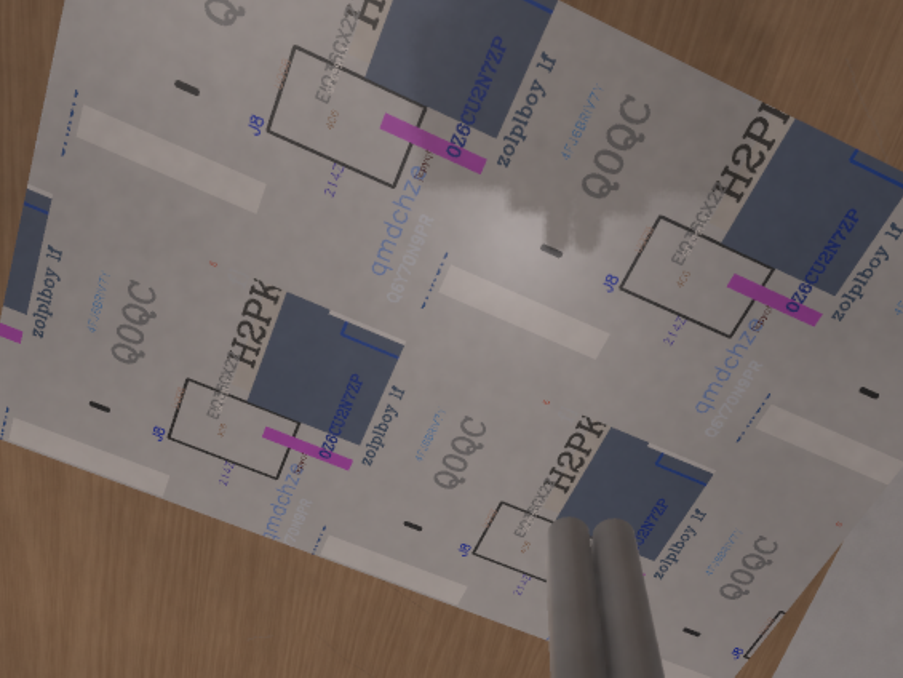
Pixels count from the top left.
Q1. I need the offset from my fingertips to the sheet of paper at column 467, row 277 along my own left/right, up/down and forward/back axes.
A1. Left: 1.2 inches, up: 0.6 inches and forward: 4.1 inches.

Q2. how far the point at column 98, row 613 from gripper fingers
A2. 9.6 inches.

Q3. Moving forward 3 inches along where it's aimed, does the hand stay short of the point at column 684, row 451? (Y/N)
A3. Y.

